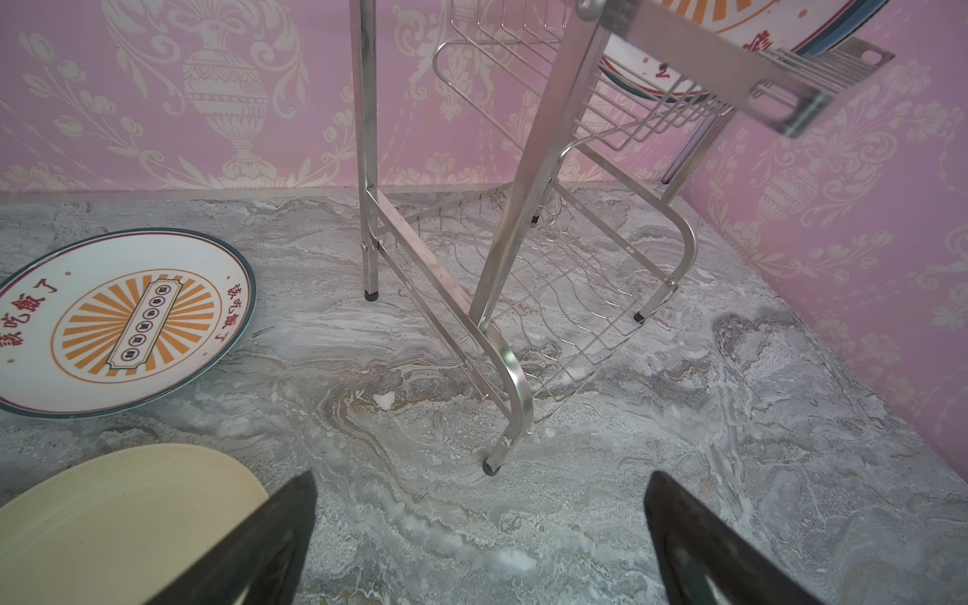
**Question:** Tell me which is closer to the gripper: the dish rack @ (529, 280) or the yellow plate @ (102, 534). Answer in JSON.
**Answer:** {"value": "yellow plate"}

